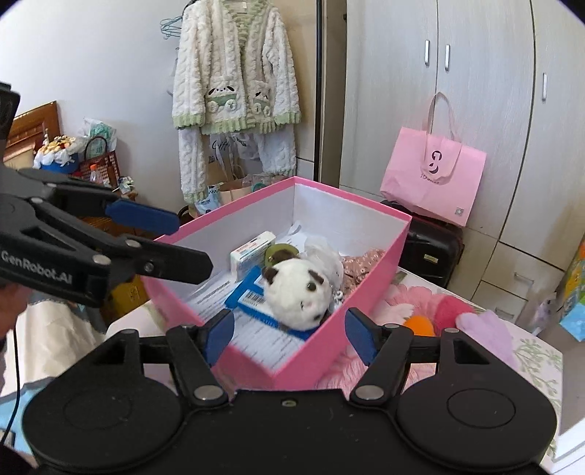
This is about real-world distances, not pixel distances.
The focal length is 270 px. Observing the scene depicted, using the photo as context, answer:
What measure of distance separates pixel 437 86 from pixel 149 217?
0.96 meters

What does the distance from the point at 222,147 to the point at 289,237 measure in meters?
1.31

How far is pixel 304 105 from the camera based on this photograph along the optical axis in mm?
1168

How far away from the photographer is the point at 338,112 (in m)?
1.11

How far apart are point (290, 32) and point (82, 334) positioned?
1.51 metres

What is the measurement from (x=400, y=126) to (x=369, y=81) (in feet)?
0.69

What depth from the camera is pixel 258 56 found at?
3.050ft

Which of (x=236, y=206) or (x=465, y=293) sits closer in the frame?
(x=236, y=206)

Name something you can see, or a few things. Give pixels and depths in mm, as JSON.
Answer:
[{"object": "plush", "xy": [298, 292], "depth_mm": 266}, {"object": "box", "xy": [369, 256], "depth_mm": 364}, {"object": "pompoms", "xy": [451, 311], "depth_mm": 297}]

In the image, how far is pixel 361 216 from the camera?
15.40 inches

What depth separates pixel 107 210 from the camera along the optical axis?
0.15 metres

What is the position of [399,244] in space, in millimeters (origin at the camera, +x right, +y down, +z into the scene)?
(141, -11, 326)

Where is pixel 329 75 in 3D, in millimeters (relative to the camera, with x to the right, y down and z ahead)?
(186, -791, 1019)

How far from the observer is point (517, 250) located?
2.462 ft

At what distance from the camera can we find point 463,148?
686 millimetres

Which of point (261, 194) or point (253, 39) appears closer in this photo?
point (261, 194)

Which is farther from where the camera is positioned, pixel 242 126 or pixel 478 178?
pixel 242 126

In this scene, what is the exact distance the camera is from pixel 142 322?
32.3 centimetres
